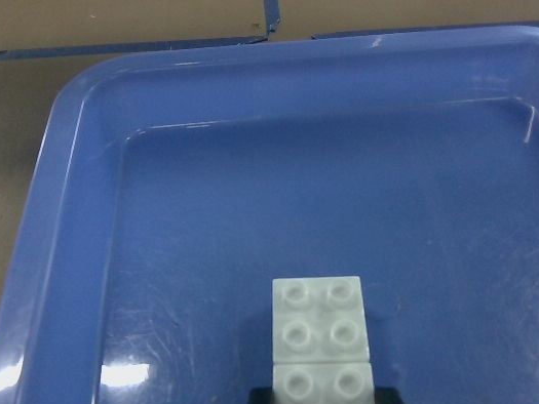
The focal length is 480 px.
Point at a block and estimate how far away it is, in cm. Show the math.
Pixel: (319, 323)
Endpoints: (273, 320), (365, 319)
Span in pixels = sqrt((365 - 273)**2 + (320 - 319)**2) = 92 px
Physical span ~ 3.1 cm
Distance = focal length * physical span / span in pixels = 480 * 3.1 / 92 = 16.2 cm
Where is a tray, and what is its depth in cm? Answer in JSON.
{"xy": [435, 166], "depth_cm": 23.4}
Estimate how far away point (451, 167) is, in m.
0.23
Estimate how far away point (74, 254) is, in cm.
18.6
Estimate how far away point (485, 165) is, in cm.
23.4
